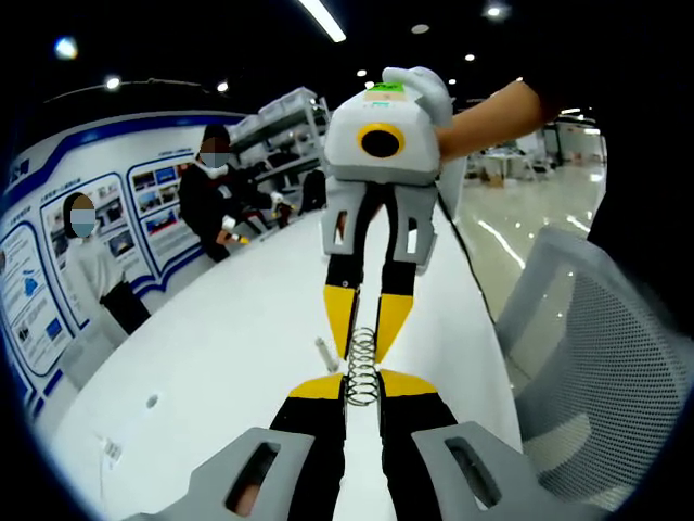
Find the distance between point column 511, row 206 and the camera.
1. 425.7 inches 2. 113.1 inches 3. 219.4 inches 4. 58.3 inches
2
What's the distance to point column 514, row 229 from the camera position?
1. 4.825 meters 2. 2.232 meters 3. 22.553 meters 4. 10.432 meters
2
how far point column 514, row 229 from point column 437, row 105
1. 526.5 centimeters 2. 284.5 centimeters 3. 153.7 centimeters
2
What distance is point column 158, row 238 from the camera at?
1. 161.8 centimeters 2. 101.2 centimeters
1
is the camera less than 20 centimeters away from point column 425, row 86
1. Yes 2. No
1
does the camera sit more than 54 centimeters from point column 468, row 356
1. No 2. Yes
1
